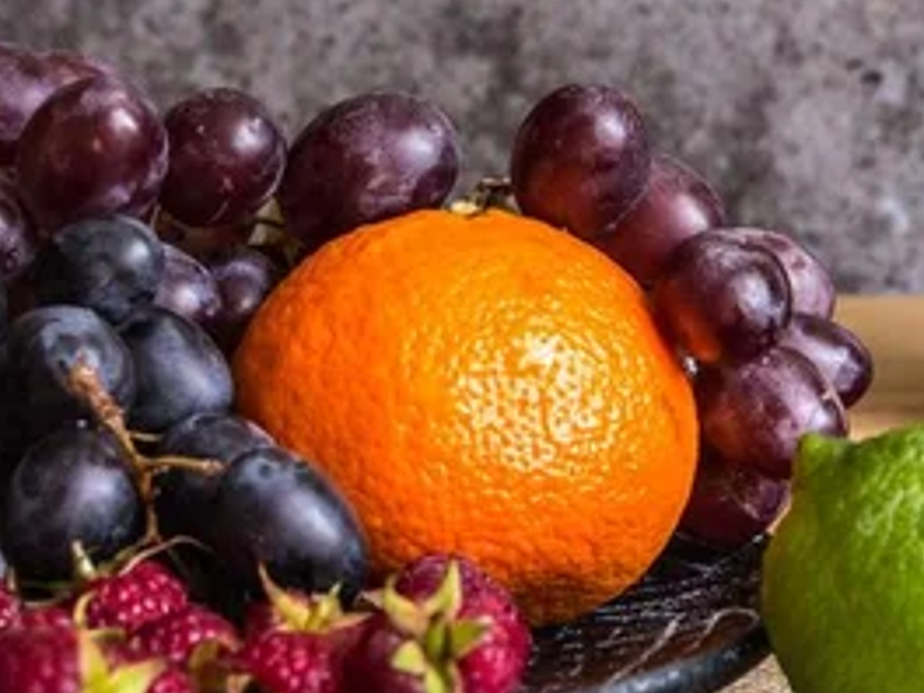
Q: How far does the camera sit from the orange?
A: about 58.5 centimeters
Q: Tell me how far into the scene the spot at pixel (383,250) sits, measured from the camera.
A: about 60.3 centimeters
Q: Which one is closer up, the raspberry at pixel (439,645) or the spot at pixel (173,26)?
A: the raspberry at pixel (439,645)
Q: closer one? the spot at pixel (537,15) / the spot at pixel (582,173)
A: the spot at pixel (582,173)
Q: Determine the distance from the orange at pixel (481,400) to the raspberry at pixel (439,645).
A: about 6.1 centimeters
Q: What distance is there between the spot at pixel (383,250) and the spot at pixel (537,15)?
A: about 28.6 centimeters
